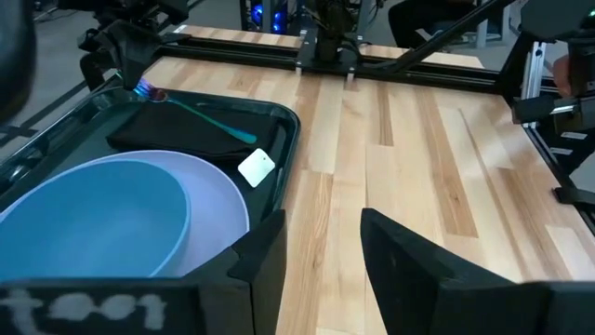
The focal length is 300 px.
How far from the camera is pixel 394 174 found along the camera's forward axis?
0.423 m

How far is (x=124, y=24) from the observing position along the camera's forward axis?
379mm

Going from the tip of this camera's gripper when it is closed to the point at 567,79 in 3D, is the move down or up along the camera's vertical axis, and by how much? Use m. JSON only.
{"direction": "up", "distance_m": 0.122}

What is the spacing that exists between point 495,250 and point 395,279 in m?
0.334

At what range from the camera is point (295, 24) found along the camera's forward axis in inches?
104.81

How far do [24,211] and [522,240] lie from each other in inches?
20.05

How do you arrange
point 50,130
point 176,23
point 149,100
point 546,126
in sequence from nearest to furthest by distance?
point 176,23 < point 50,130 < point 149,100 < point 546,126

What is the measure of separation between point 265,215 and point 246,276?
295 mm

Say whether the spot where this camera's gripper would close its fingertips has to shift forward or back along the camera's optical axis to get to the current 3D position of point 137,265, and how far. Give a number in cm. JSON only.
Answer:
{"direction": "forward", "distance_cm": 17.9}

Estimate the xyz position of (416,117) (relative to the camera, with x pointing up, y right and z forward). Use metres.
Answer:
(0.093, 0.205, 0.529)

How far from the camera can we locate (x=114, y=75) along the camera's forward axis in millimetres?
546

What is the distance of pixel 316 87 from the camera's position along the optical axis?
1.941 ft

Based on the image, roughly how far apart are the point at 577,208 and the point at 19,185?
2.344ft

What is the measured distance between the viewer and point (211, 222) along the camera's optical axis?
33.3cm

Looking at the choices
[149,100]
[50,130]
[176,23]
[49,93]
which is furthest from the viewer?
[49,93]

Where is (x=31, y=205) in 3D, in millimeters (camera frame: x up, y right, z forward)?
(-30, -232, 257)

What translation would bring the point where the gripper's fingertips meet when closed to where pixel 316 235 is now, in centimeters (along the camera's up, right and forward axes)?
(-5.5, 0.9, 23.3)

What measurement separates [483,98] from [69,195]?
68.3 centimetres

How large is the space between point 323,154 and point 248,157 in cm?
11.4

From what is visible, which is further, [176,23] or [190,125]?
[190,125]

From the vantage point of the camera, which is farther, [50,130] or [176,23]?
[50,130]

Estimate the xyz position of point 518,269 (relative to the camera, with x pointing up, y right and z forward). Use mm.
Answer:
(-108, 238, 324)

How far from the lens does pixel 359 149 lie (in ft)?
1.504

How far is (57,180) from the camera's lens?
0.272m

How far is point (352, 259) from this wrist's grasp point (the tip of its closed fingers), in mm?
232

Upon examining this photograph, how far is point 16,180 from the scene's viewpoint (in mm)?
374
